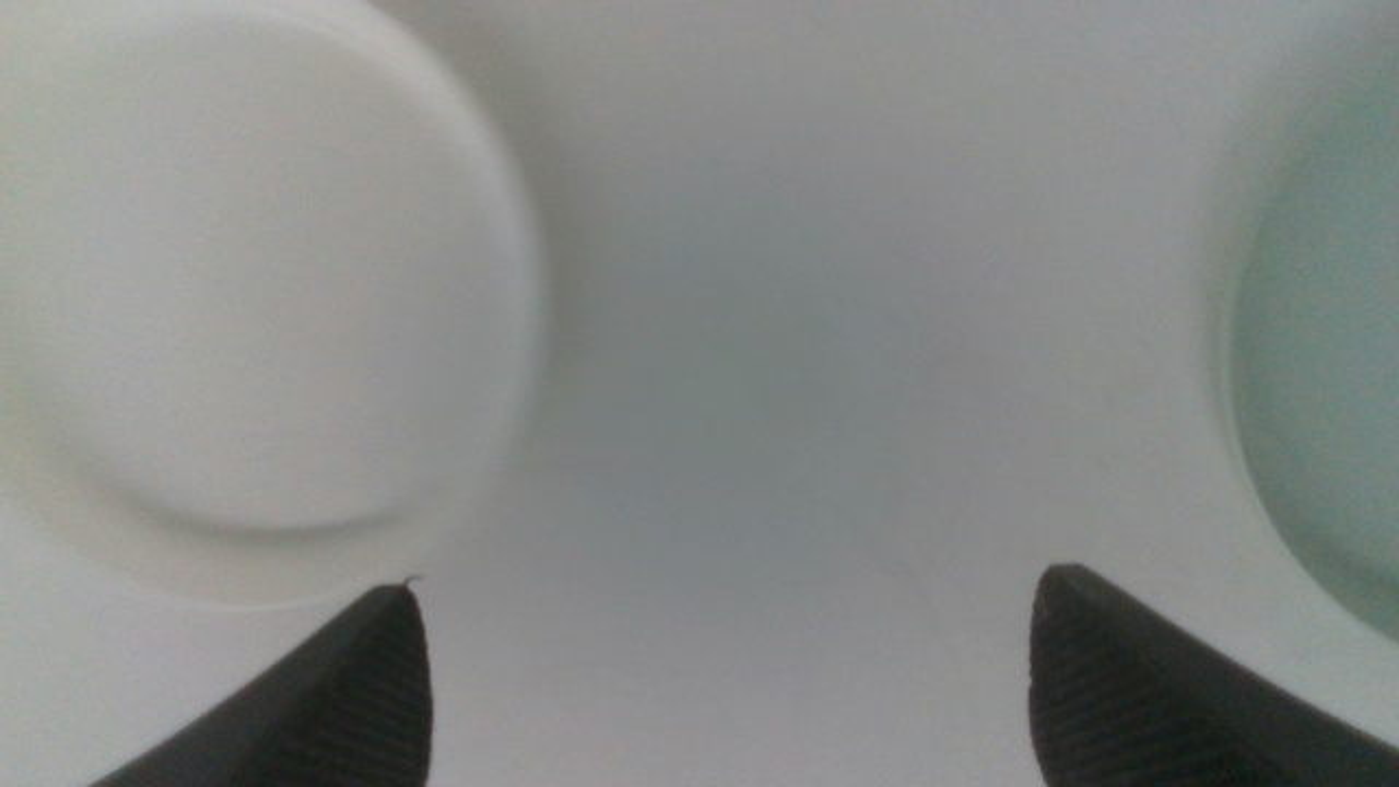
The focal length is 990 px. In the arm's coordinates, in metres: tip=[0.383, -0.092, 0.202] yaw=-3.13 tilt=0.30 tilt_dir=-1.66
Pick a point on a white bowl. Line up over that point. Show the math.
White bowl: pixel (230, 285)
Where the gripper would land: (698, 460)
Error right in the picture ≈ -0.136 m
Error up in the picture ≈ 0.057 m
Picture right, in the arm's axes = (cos(yaw), sin(yaw)) = (cos(-3.13), sin(-3.13)) = (-1.000, -0.012)
Picture up, in the arm's axes = (-sin(yaw), cos(yaw)) = (0.012, -1.000)
Move = error right × picture right + error up × picture up = -0.136 × (-1.000, -0.012) + 0.057 × (0.012, -1.000) = (0.137, -0.055) m
Goal = tip + move = (0.383, -0.092) + (0.137, -0.055) = (0.520, -0.147) m
Length of the move = √(0.137² + (-0.055)²) = 0.148 m
Lined up before moving (within 0.02 m)? 0.148 ≥ 0.02, so no
